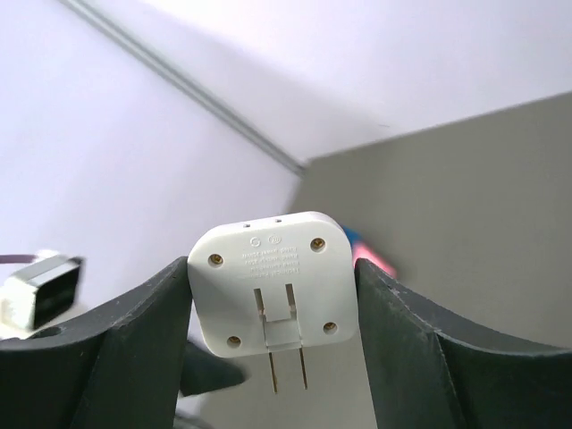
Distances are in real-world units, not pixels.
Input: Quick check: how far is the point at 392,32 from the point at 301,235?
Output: around 49.6 centimetres
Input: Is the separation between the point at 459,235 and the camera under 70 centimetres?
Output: yep
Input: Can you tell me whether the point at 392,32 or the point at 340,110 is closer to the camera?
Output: the point at 392,32
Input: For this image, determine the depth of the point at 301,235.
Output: around 13.2 centimetres
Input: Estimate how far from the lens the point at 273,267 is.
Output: around 13.4 centimetres
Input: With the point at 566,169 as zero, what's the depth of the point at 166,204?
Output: around 38.6 centimetres
